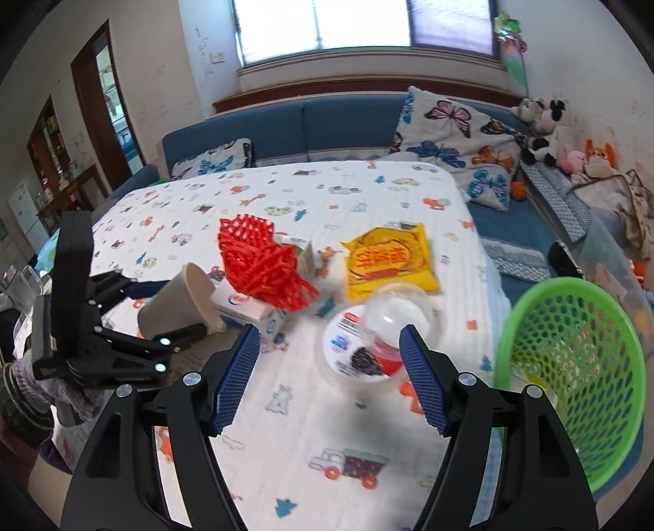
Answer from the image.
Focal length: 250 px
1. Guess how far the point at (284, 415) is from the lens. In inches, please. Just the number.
7.0
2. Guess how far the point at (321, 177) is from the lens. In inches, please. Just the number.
18.1
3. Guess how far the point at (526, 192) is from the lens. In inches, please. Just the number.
33.1
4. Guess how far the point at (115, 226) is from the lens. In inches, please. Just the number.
19.4
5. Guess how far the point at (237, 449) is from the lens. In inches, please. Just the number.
6.1
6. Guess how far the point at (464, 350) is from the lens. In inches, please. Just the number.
7.6
